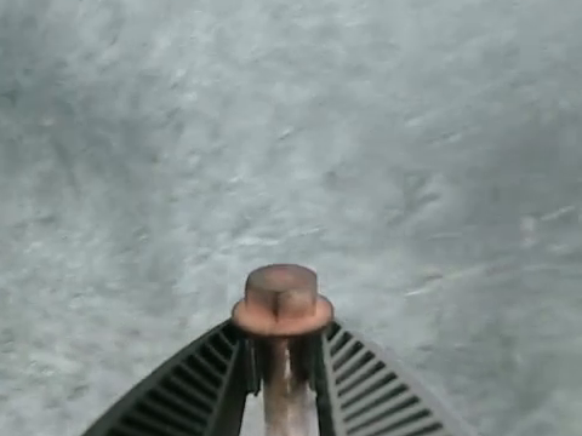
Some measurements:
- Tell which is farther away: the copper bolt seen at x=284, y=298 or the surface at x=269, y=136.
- the surface at x=269, y=136
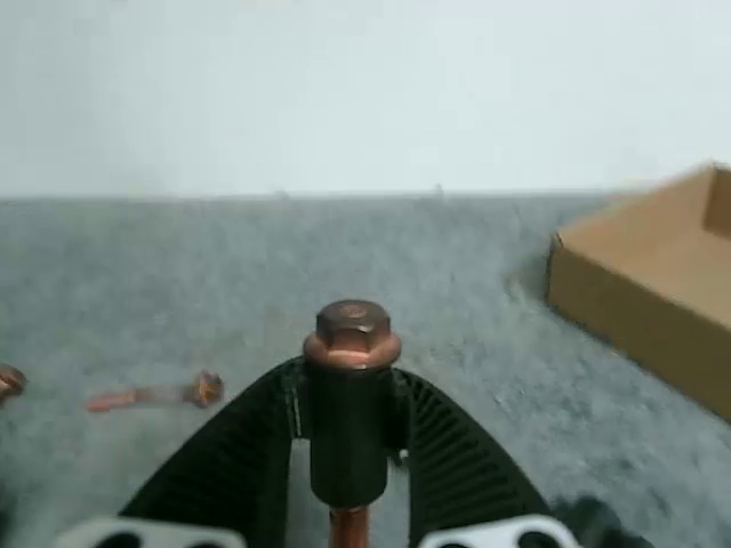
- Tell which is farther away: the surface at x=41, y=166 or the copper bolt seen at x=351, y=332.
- the surface at x=41, y=166
